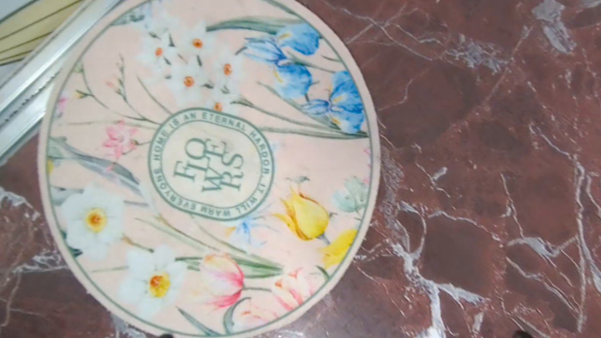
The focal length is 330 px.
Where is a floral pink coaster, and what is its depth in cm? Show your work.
Pixel: (208, 155)
Edge pixels: (43, 122), (375, 196)
Span in the image = sqrt((375 - 43)^2 + (196 - 122)^2) = 340 px
Physical span ≈ 17.6 cm
Depth = focal length * physical span / span in the image = 330 * 17.6 / 340 = 17.1 cm
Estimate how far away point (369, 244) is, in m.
0.18
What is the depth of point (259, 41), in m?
0.17
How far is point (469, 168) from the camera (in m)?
0.18
